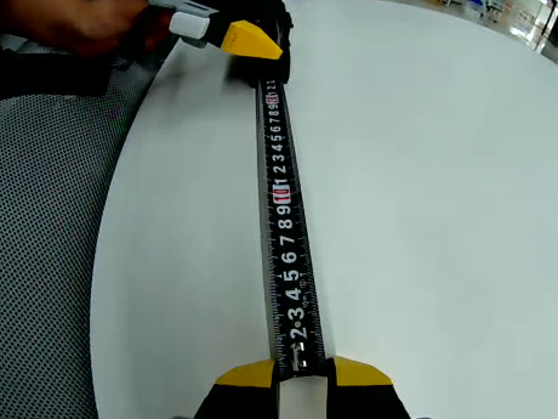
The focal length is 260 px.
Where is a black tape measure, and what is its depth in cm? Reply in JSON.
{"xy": [299, 349], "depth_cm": 10.8}
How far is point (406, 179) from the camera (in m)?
0.170
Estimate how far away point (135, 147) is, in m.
0.194
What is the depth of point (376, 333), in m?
0.132
